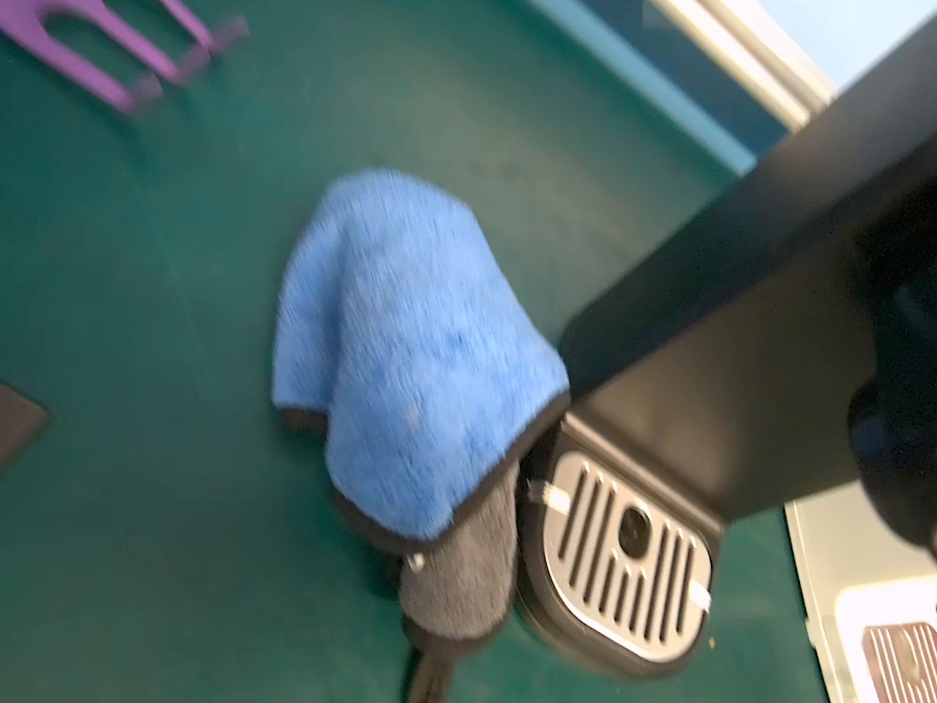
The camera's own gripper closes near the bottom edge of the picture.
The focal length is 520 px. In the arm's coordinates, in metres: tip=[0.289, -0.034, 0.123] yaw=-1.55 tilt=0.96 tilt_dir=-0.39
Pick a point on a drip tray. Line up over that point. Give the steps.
Drip tray: at (629, 580)
Spot straight below the gripper: (344, 662)
Error right in the image ≈ 0.115 m
Error up in the image ≈ 0.029 m
Image right, in the arm's axes = (cos(yaw), sin(yaw)) = (cos(-1.55), sin(-1.55)) = (0.021, -1.000)
Image up, in the arm's axes = (-sin(yaw), cos(yaw)) = (1.000, 0.021)
Move = error right × image right + error up × image up = 0.115 × (0.021, -1.000) + 0.029 × (1.000, 0.021) = (0.031, -0.114) m
Goal = tip + move = (0.289, -0.034) + (0.031, -0.114) = (0.320, -0.148) m
Distance to move = √(0.031² + (-0.114)²) = 0.118 m
Lined up before the move (within 0.02 m)? 0.118 ≥ 0.02, so no
